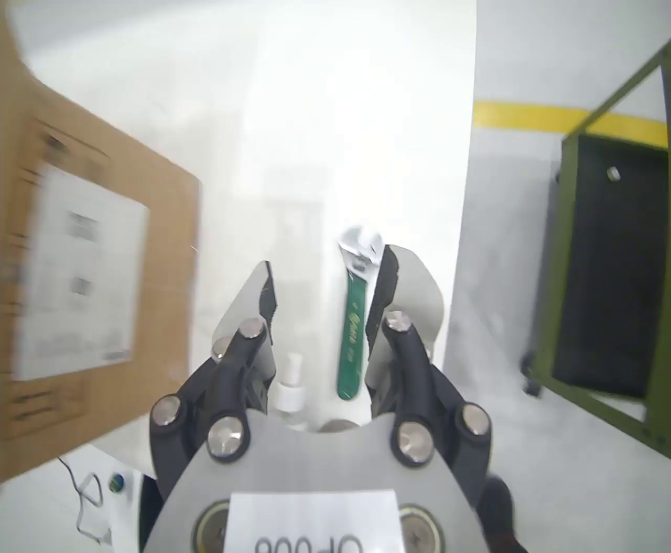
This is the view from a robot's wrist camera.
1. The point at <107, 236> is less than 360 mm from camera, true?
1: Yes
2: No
1
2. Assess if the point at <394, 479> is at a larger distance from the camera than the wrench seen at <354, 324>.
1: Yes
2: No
2
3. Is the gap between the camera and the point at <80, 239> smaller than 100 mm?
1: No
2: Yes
1
